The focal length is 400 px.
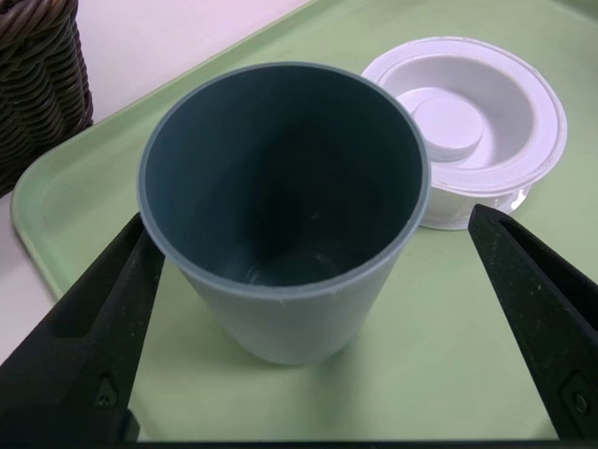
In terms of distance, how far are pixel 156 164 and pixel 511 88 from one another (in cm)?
19.3

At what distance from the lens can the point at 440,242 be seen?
0.671ft

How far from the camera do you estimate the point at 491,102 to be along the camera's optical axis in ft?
0.707

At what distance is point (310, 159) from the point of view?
0.145m

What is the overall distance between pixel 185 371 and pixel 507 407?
138mm

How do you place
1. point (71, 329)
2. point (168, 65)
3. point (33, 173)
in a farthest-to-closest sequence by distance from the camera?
point (168, 65)
point (33, 173)
point (71, 329)

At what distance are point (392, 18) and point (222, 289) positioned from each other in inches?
10.88

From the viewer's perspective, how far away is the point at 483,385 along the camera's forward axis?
172 millimetres

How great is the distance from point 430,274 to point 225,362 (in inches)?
4.14

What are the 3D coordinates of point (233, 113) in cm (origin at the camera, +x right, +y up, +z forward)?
(-2.0, 3.3, 12.1)

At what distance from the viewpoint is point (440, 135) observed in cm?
21.0

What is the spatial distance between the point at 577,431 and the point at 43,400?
0.096 m

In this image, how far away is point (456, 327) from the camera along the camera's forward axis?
18.4 cm

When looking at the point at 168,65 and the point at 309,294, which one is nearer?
the point at 309,294

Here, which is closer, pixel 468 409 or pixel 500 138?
pixel 468 409

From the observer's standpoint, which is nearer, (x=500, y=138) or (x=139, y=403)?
(x=139, y=403)

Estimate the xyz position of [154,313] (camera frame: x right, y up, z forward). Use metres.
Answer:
(-0.068, -0.042, 0.187)

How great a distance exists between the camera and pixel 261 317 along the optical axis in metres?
0.098

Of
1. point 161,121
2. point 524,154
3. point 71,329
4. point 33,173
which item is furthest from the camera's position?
point 33,173

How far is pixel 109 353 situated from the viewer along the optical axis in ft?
0.252

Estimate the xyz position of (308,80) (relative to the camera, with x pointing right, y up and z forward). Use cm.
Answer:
(0.3, 4.2, 11.7)

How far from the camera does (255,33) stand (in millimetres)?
272

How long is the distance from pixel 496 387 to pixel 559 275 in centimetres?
10.2
